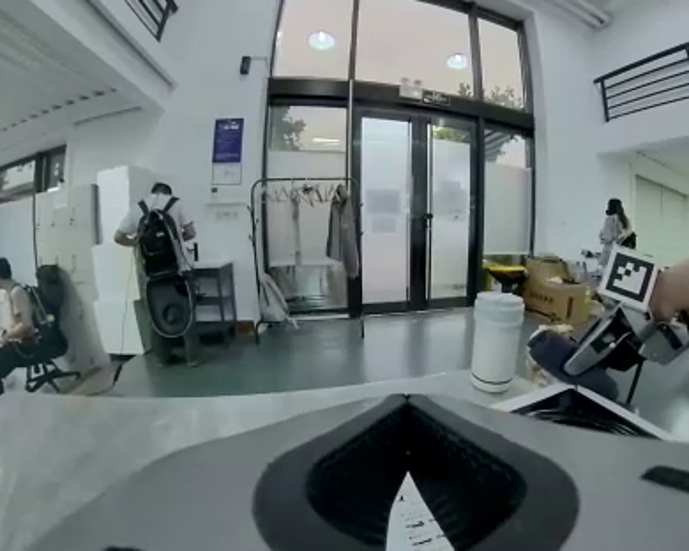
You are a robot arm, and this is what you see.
The spot at (550, 279) is at a depth of 2.46 metres.
The stove at (598, 410) lies at a distance from the spot at (230, 384) of about 2.04 metres.
The estimated depth of the stove at (598, 410) from the camera is 0.22 metres.
The camera is separated from the spot at (324, 48) by 2.54 metres.
